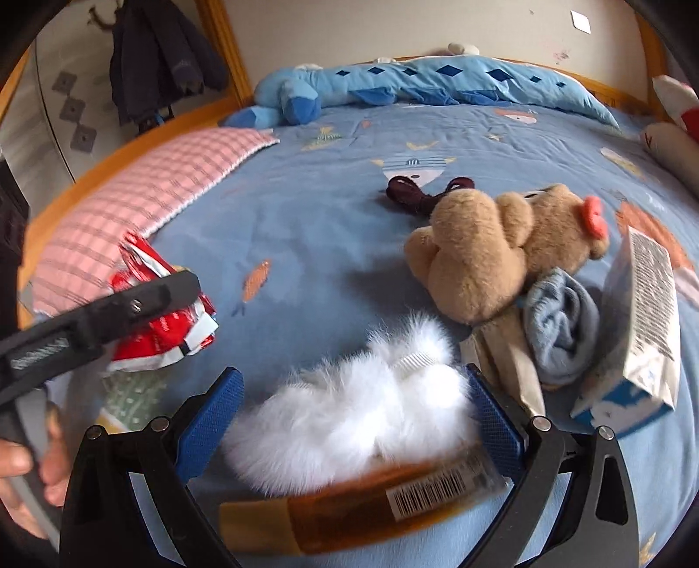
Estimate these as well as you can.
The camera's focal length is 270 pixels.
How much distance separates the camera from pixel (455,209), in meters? The camera is 0.106 meters from pixel (455,209).
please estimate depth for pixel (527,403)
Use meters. It's 0.080 meters away.
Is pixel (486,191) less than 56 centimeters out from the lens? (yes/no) yes
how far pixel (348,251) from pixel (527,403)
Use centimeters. Looks like 17.4 centimeters.
